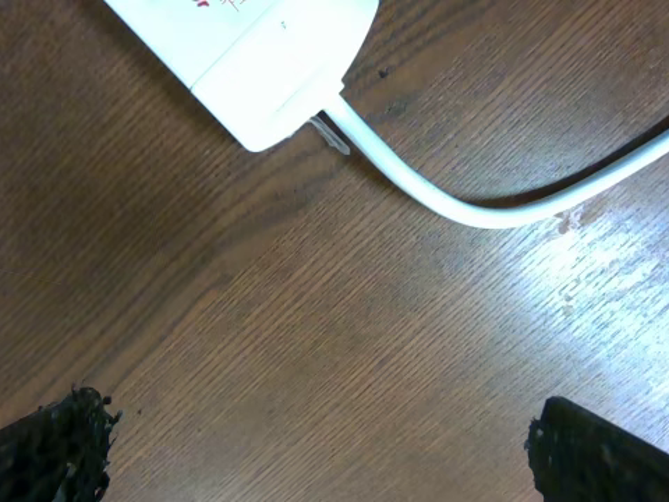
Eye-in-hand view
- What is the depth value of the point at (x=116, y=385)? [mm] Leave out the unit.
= 185
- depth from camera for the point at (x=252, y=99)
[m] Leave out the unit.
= 0.143
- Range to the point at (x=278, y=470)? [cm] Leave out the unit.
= 20.4
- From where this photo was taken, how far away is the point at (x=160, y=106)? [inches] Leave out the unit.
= 6.4
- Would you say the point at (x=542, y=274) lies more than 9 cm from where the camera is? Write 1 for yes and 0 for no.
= 1
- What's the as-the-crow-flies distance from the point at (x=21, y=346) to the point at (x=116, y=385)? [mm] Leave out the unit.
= 40
